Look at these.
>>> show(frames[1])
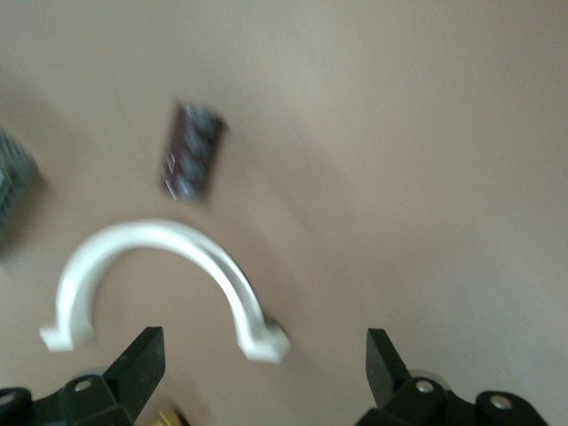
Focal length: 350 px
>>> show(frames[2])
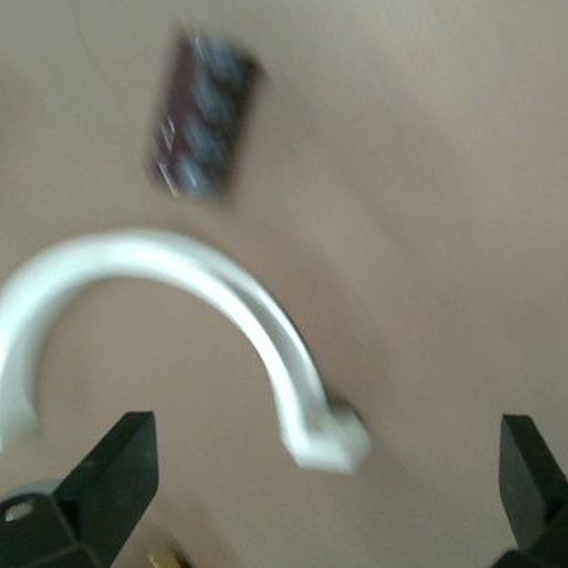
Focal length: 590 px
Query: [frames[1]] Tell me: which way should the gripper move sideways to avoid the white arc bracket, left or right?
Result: right
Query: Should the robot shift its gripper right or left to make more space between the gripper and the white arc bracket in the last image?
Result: right
